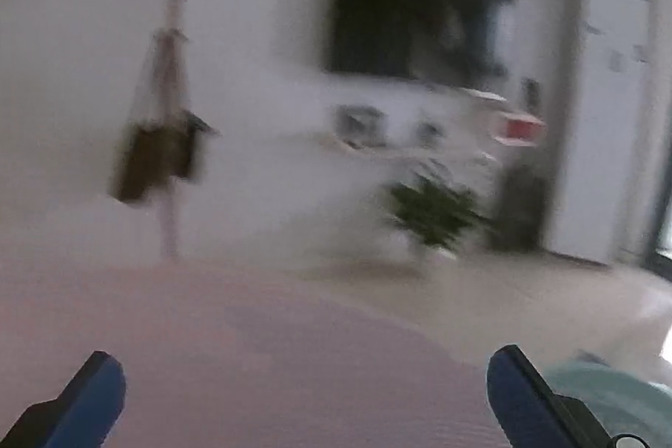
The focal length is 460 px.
<question>Is the potted plant seen at (437, 213) too wide for the jaws at an opening of 0.2 meters? Write 1 for yes and 0 for no.</question>
<answer>1</answer>
<question>Does the teal laundry basket seen at (625, 403) lie closer to the camera than the potted plant seen at (437, 213), or farther from it?</question>
<answer>closer</answer>
<question>From the teal laundry basket seen at (625, 403), is the potted plant seen at (437, 213) down or up in the frame?</question>
<answer>up</answer>
